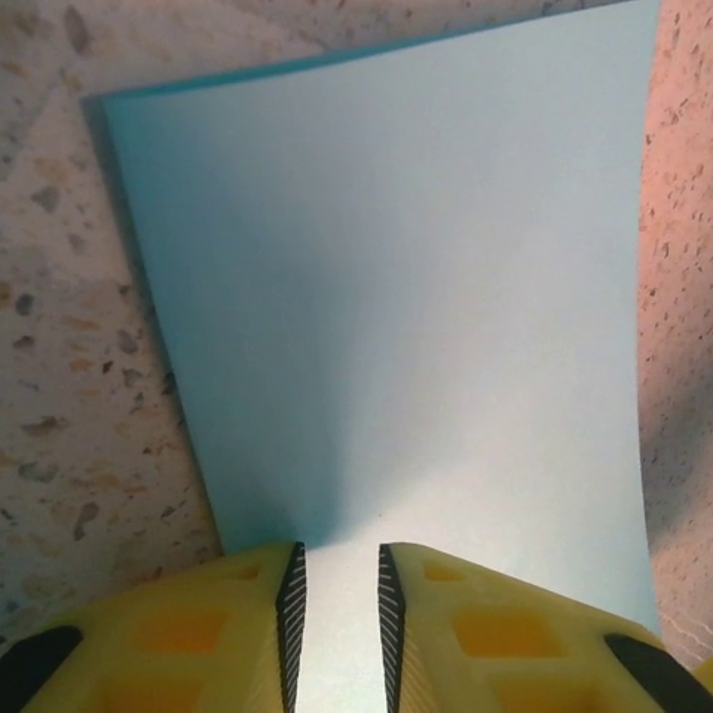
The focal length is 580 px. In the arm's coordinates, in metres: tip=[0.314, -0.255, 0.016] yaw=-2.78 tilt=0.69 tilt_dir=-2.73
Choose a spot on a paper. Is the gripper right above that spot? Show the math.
Paper: at (388, 238)
Spot straight below the gripper: (319, 547)
Gap right in the picture ~ 0.013 m
Gap up in the picture ~ 0.051 m
Picture right, in the arm's axes = (cos(yaw), sin(yaw)) = (cos(-2.78), sin(-2.78)) = (-0.935, -0.354)
Picture up, in the arm's axes = (-sin(yaw), cos(yaw)) = (0.354, -0.935)
Move = gap right * picture right + gap up * picture up = 0.013 * (-0.935, -0.354) + 0.051 * (0.354, -0.935) = (0.006, -0.052) m
New position = tip + move = (0.314, -0.255) + (0.006, -0.052) = (0.320, -0.307) m
Length of the move = sqrt(0.006**2 + (-0.052)**2) = 0.052 m
Lined up (within 0.02 m)? 0.052 >= 0.02, so no
